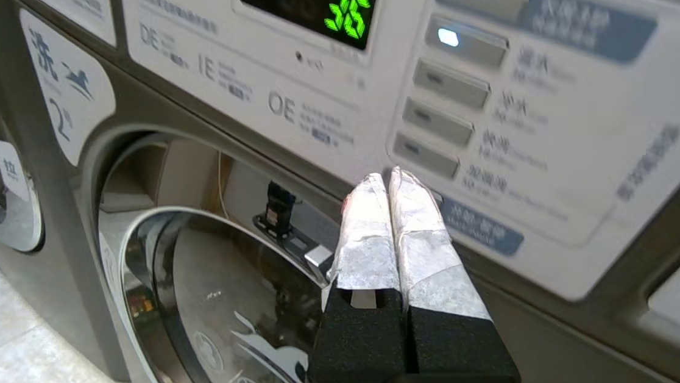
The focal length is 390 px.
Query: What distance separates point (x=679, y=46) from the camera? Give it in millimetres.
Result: 107
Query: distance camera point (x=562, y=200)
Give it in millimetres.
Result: 143
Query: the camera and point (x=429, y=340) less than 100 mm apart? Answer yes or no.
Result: yes
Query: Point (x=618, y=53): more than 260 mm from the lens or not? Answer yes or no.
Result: no
